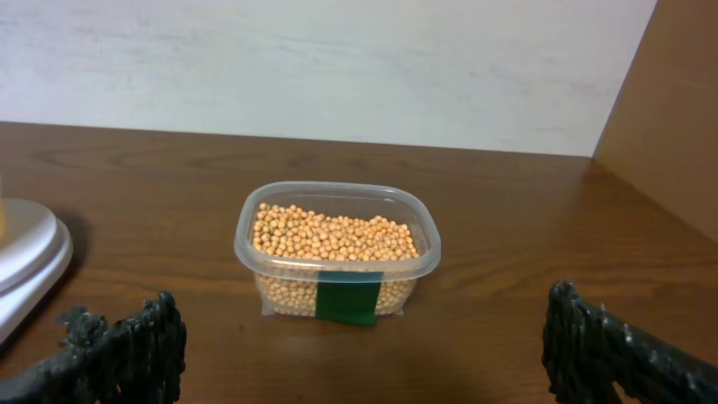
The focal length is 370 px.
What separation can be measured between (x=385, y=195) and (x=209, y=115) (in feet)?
1.21

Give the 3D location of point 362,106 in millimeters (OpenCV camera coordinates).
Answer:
(12, -154, 595)

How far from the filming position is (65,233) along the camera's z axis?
0.32 metres

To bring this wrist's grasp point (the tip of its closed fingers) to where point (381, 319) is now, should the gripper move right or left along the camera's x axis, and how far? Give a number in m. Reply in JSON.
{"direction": "right", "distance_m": 0.022}

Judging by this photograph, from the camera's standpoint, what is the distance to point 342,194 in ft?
1.14

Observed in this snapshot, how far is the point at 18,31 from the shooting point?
48.9 cm

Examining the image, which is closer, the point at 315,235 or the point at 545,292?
the point at 315,235

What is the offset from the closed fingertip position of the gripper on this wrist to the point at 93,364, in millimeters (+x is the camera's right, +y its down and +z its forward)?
(-49, -4, -28)

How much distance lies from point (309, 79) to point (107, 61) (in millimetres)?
289

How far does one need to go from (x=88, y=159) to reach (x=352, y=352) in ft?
1.47

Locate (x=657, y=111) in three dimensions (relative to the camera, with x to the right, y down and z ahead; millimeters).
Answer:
(471, -138, 562)

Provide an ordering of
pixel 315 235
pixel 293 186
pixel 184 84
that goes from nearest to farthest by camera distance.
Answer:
pixel 315 235
pixel 293 186
pixel 184 84

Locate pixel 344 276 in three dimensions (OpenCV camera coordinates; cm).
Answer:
(-0.8, 5.4, 25.7)

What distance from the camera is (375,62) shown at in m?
0.56

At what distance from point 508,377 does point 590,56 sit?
1.835 ft

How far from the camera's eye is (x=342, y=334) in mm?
290

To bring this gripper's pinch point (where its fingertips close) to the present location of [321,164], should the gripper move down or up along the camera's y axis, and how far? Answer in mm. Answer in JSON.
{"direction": "up", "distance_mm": 88}

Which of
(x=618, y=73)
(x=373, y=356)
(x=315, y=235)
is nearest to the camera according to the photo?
(x=373, y=356)

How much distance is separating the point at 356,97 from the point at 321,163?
5.06 inches

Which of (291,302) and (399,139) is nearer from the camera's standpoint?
(291,302)

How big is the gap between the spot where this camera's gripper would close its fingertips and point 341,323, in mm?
215

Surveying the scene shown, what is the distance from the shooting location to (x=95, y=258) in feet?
1.09

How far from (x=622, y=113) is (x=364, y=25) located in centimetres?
47.2

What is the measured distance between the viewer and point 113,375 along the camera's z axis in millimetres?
72

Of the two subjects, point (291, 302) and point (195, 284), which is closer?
point (291, 302)

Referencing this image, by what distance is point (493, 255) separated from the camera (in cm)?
39.9

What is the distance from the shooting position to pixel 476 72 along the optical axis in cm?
58.6
